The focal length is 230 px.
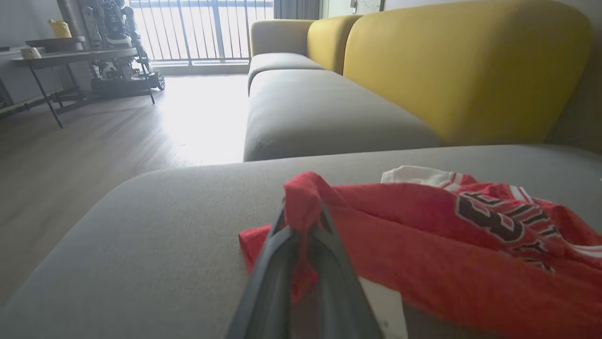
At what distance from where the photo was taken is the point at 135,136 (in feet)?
4.77

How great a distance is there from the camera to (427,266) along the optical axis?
6.34 inches

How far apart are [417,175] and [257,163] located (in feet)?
0.87

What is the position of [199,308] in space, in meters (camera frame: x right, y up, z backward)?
(-0.087, -0.127, -0.196)

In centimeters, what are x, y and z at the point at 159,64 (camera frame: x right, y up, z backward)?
(-198.6, 139.1, -322.2)

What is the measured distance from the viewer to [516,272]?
15.7cm

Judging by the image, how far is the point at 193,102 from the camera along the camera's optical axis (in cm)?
207.3

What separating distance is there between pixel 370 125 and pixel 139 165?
3.711 feet

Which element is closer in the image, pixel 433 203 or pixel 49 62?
pixel 433 203

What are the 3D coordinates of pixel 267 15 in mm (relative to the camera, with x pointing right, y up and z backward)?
(-443, 2069, -3198)

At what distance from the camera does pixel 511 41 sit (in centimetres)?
51.6

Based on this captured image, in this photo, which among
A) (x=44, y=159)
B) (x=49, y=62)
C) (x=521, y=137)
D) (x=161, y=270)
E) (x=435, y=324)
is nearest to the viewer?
(x=435, y=324)

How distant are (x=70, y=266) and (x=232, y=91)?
93.10 inches

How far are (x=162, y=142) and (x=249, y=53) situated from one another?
98.93 inches

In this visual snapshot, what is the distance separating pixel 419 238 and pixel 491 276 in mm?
54

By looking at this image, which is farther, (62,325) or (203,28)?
(203,28)

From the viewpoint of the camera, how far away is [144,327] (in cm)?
18.4

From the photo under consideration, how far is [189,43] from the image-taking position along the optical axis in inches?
126.76

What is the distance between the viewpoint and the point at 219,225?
28.0 cm

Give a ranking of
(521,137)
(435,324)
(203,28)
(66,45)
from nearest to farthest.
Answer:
(435,324)
(521,137)
(66,45)
(203,28)

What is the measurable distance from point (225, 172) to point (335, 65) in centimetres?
144.5

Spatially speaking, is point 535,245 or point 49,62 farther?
point 49,62

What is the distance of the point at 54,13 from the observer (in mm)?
2139
